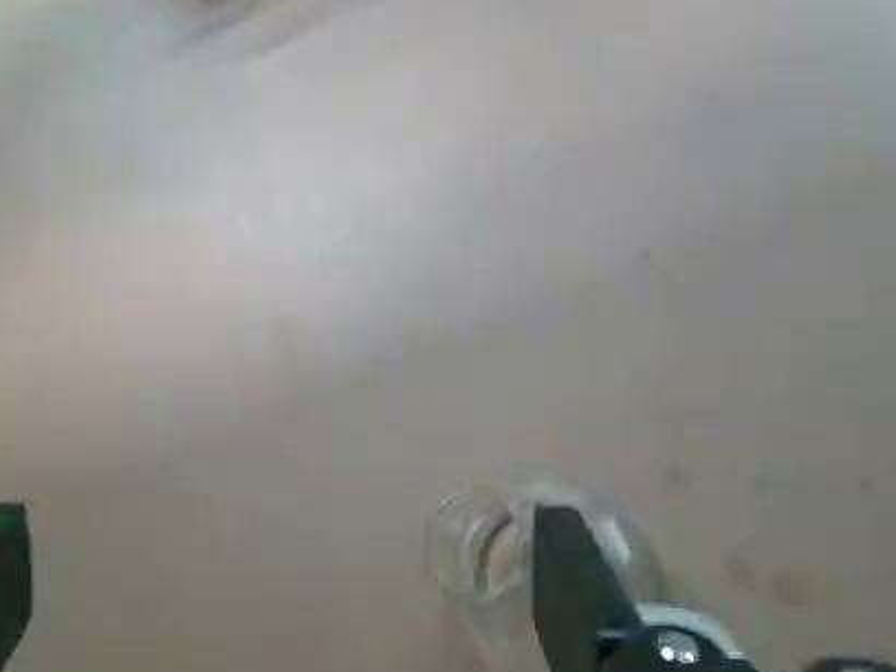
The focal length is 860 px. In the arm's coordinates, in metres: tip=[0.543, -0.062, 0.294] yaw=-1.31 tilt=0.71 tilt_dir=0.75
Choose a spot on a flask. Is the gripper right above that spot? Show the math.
Flask: at (500, 547)
Where the gripper would land: (560, 610)
Offset right in the image ≈ -0.025 m
Offset up in the image ≈ 0.028 m
Image right, in the arm's axes = (cos(yaw), sin(yaw)) = (cos(-1.31), sin(-1.31)) = (0.258, -0.966)
Image up, in the arm's axes = (-sin(yaw), cos(yaw)) = (0.966, 0.258)
Move = offset right · image right + offset up · image up = -0.025 · (0.258, -0.966) + 0.028 · (0.966, 0.258) = (0.021, 0.031) m
Target = tip + move = (0.543, -0.062) + (0.021, 0.031) = (0.564, -0.031) m
Length of the move = √(0.021² + 0.031²) = 0.037 m
Lined up (within 0.02 m)? 0.037 ≥ 0.02, so no
